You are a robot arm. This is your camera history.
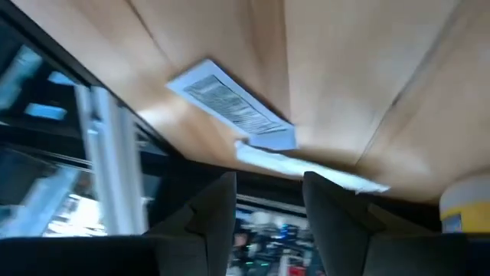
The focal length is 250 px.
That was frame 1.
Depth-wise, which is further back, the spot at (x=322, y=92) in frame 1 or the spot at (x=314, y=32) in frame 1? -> the spot at (x=322, y=92) in frame 1
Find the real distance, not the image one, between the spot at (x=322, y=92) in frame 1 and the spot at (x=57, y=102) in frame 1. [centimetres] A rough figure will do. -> 28 cm
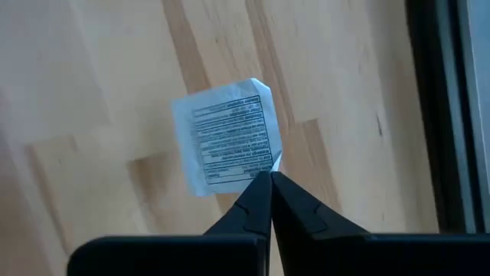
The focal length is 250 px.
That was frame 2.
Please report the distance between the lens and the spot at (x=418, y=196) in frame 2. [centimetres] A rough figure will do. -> 17 cm
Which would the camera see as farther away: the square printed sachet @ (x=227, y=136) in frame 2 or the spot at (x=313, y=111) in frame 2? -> the spot at (x=313, y=111) in frame 2
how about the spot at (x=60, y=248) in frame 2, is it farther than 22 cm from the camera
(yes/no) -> no
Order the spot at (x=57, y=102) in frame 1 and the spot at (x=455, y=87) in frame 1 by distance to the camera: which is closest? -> the spot at (x=455, y=87) in frame 1
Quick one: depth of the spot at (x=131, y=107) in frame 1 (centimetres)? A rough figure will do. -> 14 cm
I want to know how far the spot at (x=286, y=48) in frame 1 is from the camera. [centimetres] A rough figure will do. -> 7 cm
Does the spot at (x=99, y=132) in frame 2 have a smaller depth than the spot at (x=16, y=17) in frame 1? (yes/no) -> no
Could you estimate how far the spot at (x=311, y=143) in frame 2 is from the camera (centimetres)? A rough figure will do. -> 15 cm
